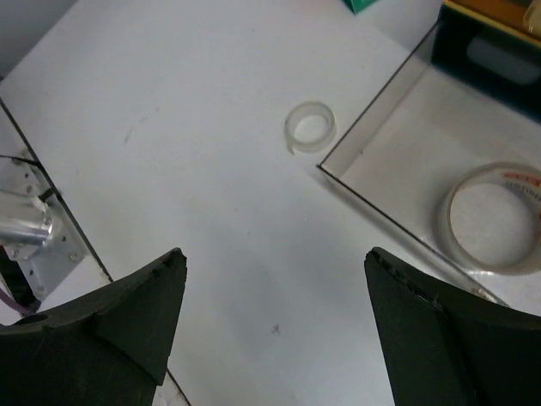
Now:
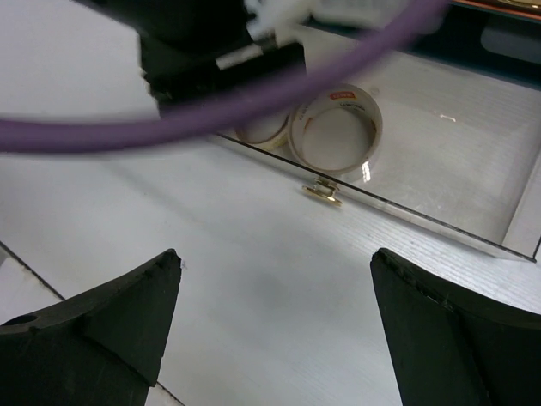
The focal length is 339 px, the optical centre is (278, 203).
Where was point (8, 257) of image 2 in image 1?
[87, 253]
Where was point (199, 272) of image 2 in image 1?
[293, 342]
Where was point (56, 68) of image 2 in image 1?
[180, 65]
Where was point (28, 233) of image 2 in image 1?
[114, 235]
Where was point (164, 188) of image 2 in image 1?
[273, 234]
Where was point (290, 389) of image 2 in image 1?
out of view
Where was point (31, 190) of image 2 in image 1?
[126, 189]
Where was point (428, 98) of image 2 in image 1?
out of view
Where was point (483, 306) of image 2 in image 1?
on the gripper
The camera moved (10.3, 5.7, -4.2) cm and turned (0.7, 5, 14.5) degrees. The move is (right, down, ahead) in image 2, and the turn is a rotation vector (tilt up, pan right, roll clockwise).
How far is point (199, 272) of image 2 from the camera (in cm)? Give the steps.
Same point in image 1: (293, 342)
Lens distortion: small
Corrected for the turn = (293, 342) rotated by (-0.7, -5, -14.5) degrees = (299, 342)
Parallax in x = 299 - 199 = 100 px
Pixels from centre = 299 - 278 = 21 px
Depth = (focal length × move right - pixels from centre × move ahead) / parallax = (339 × 10.3 - 21 × (-4.2)) / 100 = (3491.7 - (-88.2)) / 100 = 3579.9 / 100 = 35.8 cm
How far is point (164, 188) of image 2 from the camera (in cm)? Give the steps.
Same point in image 1: (273, 234)
Lens distortion: small
Corrected for the turn = (273, 234) rotated by (-0.7, -5, -14.5) degrees = (252, 242)
Parallax in x = 252 - 164 = 88 px
Pixels from centre = 252 - 278 = -26 px
Depth = (focal length × move right - pixels from centre × move ahead) / parallax = (339 × 10.3 - (-26) × (-4.2)) / 88 = (3491.7 - 109.2) / 88 = 3382.5 / 88 = 38.4 cm
